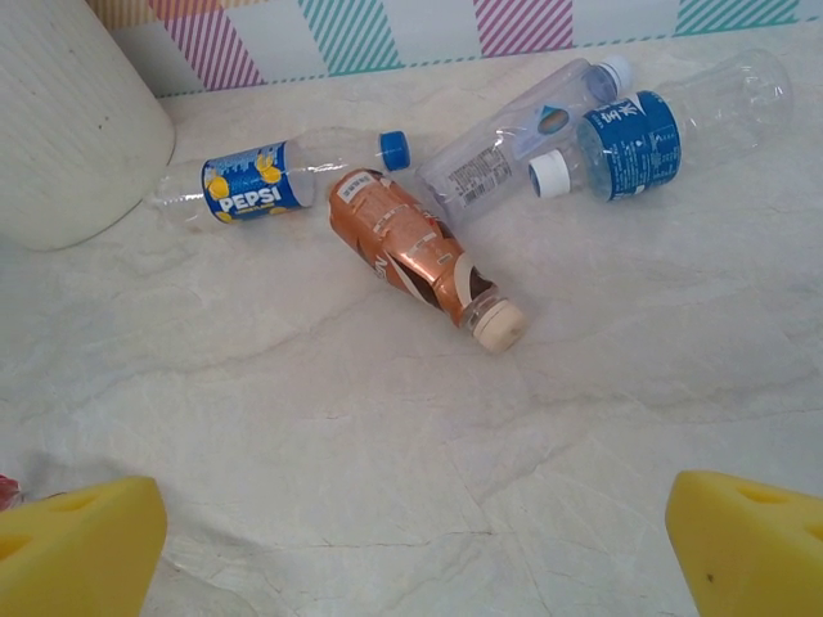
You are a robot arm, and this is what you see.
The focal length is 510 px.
The horizontal and vertical correction to target the blue-labelled bottle @ (656, 122) is 15.5 cm to the right and 3.9 cm up.
The gap from the gripper tips to the Pepsi bottle @ (251, 184) is around 37.1 cm.
The straight-line distance between the gripper tips and the crumpled brown bottle @ (405, 251) is 25.0 cm.
The picture puts the blue-labelled bottle @ (656, 122) at a depth of 31.5 cm.
